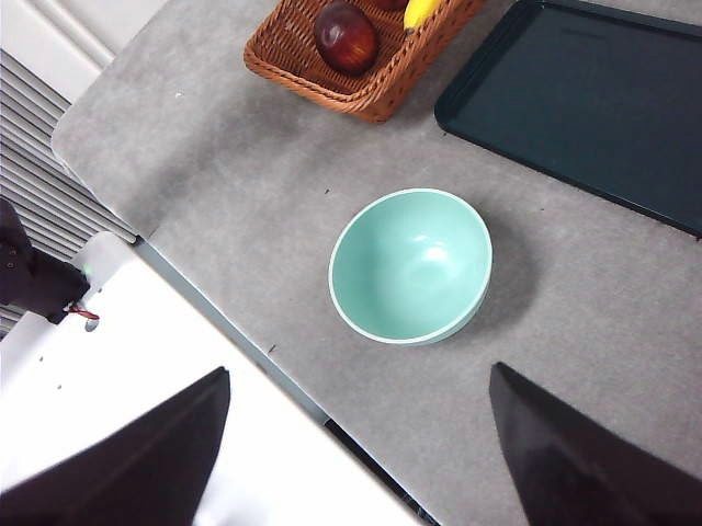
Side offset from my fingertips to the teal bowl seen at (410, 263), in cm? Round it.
That's 4 cm right.
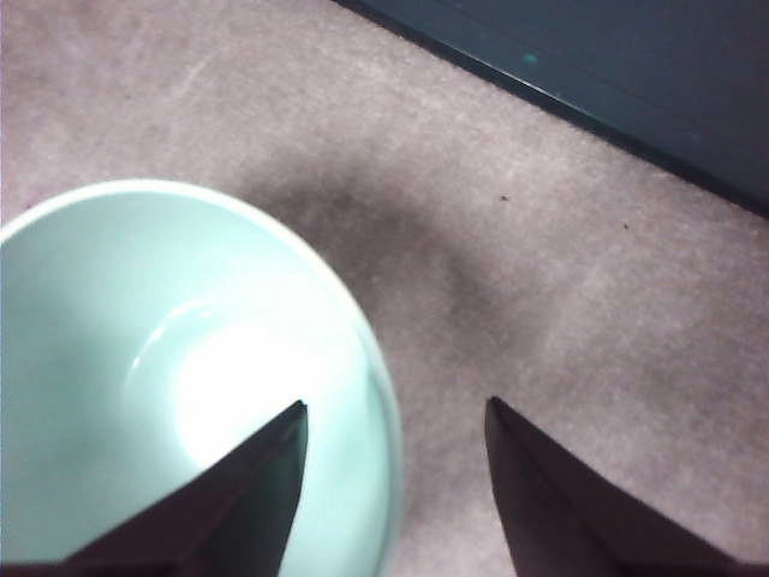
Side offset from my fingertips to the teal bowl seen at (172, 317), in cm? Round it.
That's 7 cm left.
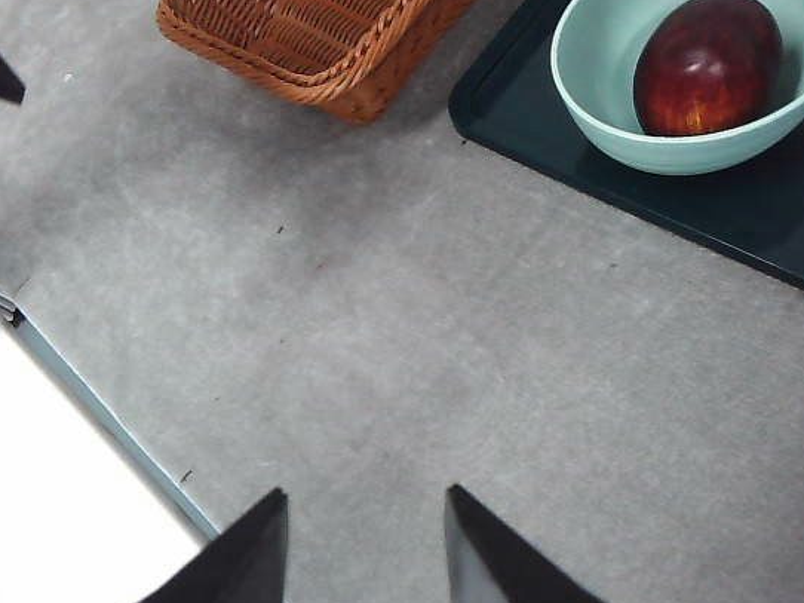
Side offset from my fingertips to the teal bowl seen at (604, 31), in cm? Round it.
That's 12 cm right.
